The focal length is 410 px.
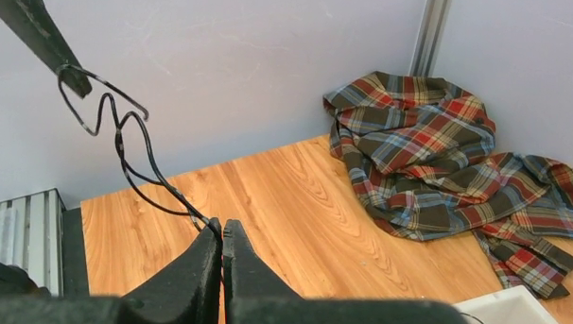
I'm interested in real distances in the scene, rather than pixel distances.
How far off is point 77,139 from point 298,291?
0.422 m

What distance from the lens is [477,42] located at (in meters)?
0.735

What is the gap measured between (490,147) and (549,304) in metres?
0.276

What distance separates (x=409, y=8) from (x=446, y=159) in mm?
288

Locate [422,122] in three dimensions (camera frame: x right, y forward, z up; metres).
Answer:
(0.226, 0.718, 0.066)

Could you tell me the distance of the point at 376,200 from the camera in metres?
0.627

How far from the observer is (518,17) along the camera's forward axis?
658mm

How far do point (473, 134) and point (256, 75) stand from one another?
0.372 metres

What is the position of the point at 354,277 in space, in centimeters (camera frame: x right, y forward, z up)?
(8.7, 54.3, -15.2)

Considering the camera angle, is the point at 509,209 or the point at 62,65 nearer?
the point at 62,65

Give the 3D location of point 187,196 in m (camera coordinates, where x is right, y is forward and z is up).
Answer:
(-0.164, 0.656, -0.056)

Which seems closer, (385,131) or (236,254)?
(236,254)

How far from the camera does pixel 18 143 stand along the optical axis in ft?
1.934

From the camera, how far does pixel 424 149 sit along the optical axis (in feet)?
2.197

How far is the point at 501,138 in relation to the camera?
742mm

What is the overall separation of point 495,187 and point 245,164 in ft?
1.292

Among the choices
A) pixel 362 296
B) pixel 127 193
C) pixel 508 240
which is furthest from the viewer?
pixel 127 193

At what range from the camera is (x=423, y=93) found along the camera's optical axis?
31.22 inches

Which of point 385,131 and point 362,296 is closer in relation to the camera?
point 362,296

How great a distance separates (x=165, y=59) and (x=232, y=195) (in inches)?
9.36

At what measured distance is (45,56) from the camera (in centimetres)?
14.2

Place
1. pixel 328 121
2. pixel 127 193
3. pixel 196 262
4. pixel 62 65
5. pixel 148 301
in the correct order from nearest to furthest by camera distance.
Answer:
pixel 148 301 → pixel 196 262 → pixel 62 65 → pixel 127 193 → pixel 328 121

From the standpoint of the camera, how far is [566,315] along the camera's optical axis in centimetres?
51.0
